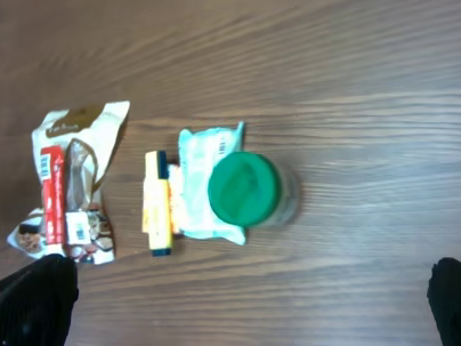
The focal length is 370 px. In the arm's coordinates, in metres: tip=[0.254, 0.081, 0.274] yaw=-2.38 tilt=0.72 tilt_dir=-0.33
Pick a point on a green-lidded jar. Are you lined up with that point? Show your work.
Green-lidded jar: at (253, 186)
Spot straight below the gripper: (367, 231)
Error right in the picture ≈ -0.084 m
Error up in the picture ≈ 0.038 m
Picture right, in the arm's axes = (cos(yaw), sin(yaw)) = (cos(-2.38), sin(-2.38)) = (-0.724, -0.690)
Picture up, in the arm's axes = (-sin(yaw), cos(yaw)) = (0.690, -0.724)
Move = error right * picture right + error up * picture up = -0.084 * (-0.724, -0.690) + 0.038 * (0.690, -0.724) = (0.087, 0.030) m
Goal = tip + move = (0.254, 0.081) + (0.087, 0.030) = (0.341, 0.111) m
Distance to move = sqrt(0.087^2 + 0.030^2) = 0.092 m
Lined up (within 0.02 m)? 0.092 >= 0.02, so no
